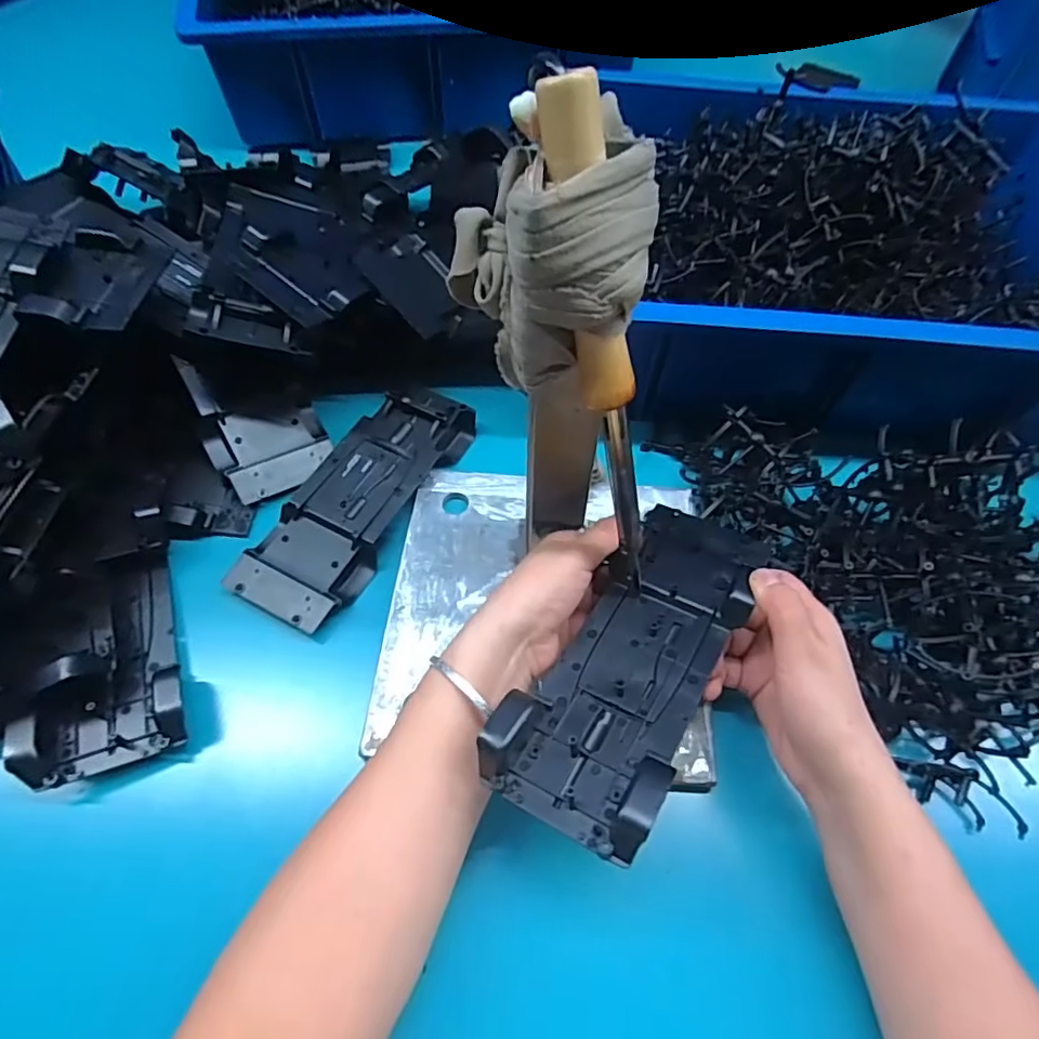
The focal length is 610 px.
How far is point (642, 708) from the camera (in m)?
0.281
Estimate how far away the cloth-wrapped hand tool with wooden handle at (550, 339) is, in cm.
25.8
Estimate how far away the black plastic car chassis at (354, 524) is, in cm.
41.3
